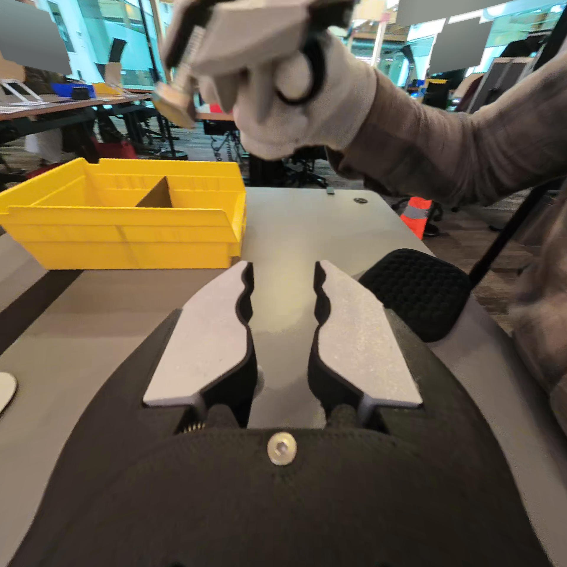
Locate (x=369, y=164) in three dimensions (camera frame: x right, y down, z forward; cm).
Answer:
(10.1, -14.0, 27.9)

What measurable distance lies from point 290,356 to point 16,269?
0.42 meters

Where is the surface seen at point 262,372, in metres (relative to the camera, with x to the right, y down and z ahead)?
(-0.022, 0.091, 0.243)

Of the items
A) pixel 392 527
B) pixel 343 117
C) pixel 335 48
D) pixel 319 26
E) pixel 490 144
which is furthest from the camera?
pixel 490 144

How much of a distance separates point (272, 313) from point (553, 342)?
0.27 metres

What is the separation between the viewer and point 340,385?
0.215 feet

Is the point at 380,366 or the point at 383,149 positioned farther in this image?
the point at 383,149

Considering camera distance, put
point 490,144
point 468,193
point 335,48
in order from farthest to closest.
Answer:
point 468,193
point 490,144
point 335,48

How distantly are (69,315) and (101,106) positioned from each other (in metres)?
3.36

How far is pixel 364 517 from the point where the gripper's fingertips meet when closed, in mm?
115

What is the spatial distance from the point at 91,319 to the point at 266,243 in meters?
0.27

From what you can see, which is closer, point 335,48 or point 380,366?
point 380,366

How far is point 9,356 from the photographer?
0.798ft

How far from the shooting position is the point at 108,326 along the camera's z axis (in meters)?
0.28

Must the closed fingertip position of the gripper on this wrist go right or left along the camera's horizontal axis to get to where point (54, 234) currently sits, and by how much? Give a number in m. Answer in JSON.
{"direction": "left", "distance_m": 0.293}

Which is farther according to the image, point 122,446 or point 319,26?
point 319,26

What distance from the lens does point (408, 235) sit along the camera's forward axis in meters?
0.48

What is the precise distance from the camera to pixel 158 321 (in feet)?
0.94

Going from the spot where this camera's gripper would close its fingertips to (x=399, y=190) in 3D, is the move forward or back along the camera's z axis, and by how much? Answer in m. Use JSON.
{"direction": "forward", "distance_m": 0.185}

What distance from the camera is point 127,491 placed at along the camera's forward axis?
0.142 feet

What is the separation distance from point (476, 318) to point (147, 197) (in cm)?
50.9

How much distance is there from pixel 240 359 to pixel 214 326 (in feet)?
0.06

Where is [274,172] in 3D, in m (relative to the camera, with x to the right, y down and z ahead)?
(-0.100, -1.204, 2.570)

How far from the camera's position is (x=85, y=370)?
23.6 cm

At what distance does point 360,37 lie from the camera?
4.86 m

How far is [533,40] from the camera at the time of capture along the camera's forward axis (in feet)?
5.56

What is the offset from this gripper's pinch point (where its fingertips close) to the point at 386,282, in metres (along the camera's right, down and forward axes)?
(0.144, 0.009, 0.190)
